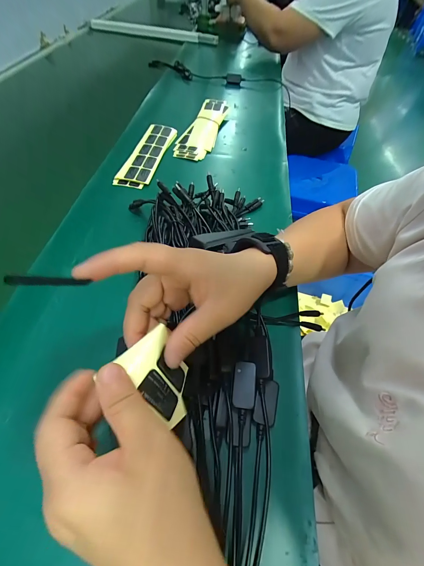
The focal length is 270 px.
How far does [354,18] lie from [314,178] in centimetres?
47.2

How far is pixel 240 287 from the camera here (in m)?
0.195

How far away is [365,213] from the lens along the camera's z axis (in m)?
0.284

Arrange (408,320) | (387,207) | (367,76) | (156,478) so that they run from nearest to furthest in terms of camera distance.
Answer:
(156,478)
(408,320)
(387,207)
(367,76)

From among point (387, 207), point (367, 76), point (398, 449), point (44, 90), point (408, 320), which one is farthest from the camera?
point (44, 90)

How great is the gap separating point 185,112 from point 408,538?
1018 mm

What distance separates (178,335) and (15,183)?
160.3 centimetres

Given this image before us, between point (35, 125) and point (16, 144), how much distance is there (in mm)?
134

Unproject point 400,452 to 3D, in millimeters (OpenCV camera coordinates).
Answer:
(108, 97, 155)

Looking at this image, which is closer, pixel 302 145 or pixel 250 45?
pixel 250 45

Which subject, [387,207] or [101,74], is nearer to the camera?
[387,207]

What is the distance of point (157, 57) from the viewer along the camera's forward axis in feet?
3.901

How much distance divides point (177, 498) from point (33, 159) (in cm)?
163.6

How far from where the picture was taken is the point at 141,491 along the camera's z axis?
12.3 centimetres

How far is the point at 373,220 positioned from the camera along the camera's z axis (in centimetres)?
27.3

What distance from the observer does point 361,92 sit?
99.3 cm

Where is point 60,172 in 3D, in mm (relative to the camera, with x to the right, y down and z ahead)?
(-806, -587, 1445)

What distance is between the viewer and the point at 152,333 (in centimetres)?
18.4

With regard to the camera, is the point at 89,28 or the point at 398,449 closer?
the point at 398,449

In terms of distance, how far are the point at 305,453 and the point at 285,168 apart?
1.561 ft

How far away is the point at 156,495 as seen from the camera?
0.409 ft

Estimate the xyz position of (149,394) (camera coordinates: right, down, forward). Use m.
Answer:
(-0.039, 0.070, 0.172)

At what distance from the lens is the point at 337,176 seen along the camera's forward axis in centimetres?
110.2
